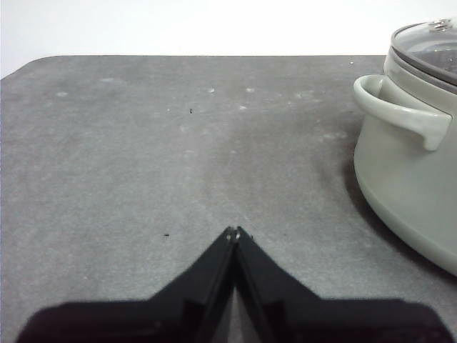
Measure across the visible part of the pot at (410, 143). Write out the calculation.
True size: about 17.8 cm
Opposite edges: (404, 26), (404, 241)
Size in pixels = 241 - 26 = 215 px
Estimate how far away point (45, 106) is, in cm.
48.2
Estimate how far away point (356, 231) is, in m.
0.281
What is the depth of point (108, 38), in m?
0.686
